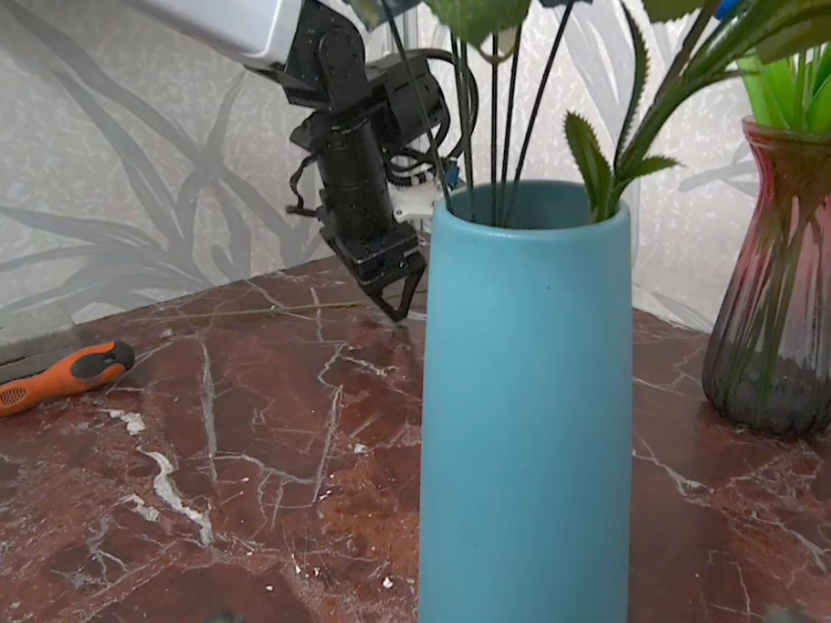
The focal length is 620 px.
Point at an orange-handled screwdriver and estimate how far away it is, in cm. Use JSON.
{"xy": [59, 376], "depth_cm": 50.2}
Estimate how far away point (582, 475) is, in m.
0.227
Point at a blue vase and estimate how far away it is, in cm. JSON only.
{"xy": [523, 477], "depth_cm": 22.2}
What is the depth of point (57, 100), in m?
0.648
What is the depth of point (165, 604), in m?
0.333
